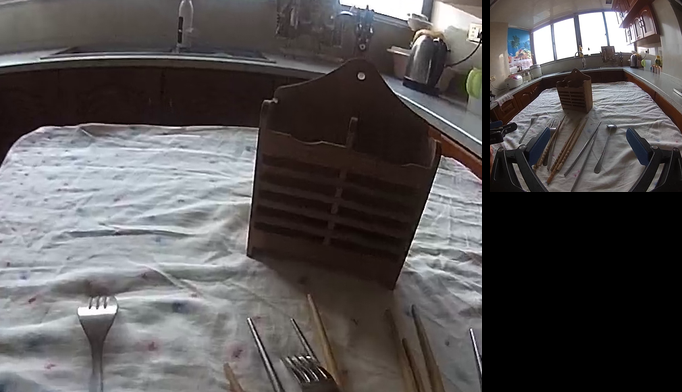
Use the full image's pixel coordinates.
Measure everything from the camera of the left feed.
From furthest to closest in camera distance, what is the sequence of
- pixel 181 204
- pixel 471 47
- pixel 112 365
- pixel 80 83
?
1. pixel 471 47
2. pixel 80 83
3. pixel 181 204
4. pixel 112 365

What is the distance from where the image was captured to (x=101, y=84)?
1288 mm

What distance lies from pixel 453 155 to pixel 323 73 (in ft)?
1.934

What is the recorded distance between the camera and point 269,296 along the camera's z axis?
32.2cm

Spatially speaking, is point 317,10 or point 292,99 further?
point 317,10

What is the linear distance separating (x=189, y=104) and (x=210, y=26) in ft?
2.003

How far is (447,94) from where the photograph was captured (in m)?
1.606

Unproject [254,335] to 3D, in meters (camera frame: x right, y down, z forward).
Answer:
(0.009, 0.097, 0.279)

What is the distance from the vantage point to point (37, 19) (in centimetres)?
167.5

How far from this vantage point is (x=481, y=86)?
1213 millimetres

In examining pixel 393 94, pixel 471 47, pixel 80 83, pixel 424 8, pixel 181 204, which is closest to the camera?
pixel 393 94

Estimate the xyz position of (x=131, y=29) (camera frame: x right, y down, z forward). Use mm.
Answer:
(-476, -773, 1742)

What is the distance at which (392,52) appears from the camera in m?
1.707

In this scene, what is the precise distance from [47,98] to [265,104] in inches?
46.98

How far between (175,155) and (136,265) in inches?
10.61

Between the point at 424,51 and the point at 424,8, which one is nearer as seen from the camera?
the point at 424,51

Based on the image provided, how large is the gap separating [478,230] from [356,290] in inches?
10.85

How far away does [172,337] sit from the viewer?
0.878ft

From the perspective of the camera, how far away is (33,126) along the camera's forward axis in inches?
51.82

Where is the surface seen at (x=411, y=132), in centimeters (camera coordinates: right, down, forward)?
(15.4, -6.4, 35.9)

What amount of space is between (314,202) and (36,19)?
187.5cm

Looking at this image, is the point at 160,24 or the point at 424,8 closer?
the point at 160,24

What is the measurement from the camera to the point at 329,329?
29.5cm
